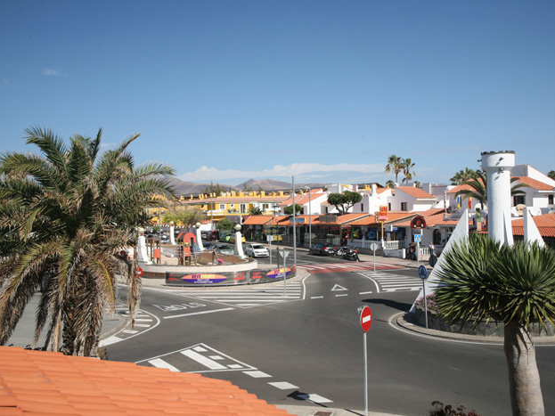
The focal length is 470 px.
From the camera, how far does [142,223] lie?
10.9m

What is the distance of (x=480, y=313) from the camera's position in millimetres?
7913

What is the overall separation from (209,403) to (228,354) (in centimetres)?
909

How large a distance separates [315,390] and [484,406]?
12.4 feet

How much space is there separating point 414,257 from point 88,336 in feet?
125

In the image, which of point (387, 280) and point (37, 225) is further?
point (387, 280)

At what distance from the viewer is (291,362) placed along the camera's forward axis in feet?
45.3

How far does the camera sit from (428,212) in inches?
2150

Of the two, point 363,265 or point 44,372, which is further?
point 363,265

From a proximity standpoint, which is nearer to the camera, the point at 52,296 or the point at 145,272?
the point at 52,296

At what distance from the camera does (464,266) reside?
809 centimetres

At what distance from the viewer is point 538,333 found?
15704 mm

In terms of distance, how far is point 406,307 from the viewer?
21.9m

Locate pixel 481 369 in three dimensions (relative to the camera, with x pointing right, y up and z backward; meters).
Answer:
(5.51, -4.36, -12.72)

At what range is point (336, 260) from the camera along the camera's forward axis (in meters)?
45.8

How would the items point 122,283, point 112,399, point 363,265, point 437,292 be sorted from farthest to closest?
point 363,265 → point 122,283 → point 437,292 → point 112,399

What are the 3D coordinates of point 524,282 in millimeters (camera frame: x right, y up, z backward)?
(3861, -1172, -7388)

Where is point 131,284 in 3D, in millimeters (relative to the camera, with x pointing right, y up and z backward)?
(-3377, -1771, -10701)

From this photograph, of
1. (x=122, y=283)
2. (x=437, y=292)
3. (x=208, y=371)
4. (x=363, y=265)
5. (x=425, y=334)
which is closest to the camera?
(x=437, y=292)

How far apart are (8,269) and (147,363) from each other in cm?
552

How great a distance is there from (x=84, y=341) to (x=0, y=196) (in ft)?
11.7

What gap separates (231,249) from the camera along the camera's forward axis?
152ft

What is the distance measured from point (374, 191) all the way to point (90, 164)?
5348cm
